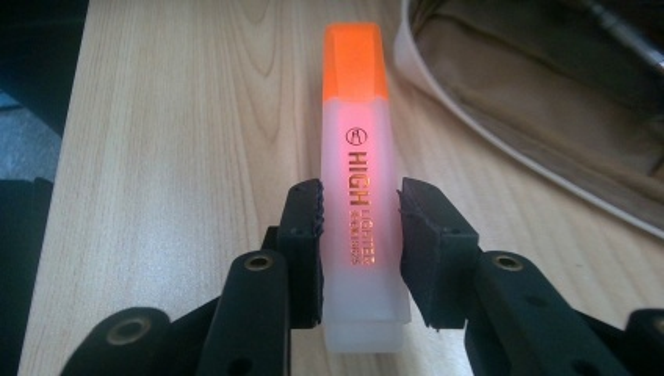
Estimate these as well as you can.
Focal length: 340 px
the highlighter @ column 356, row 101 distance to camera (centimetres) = 11
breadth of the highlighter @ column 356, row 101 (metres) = 0.02
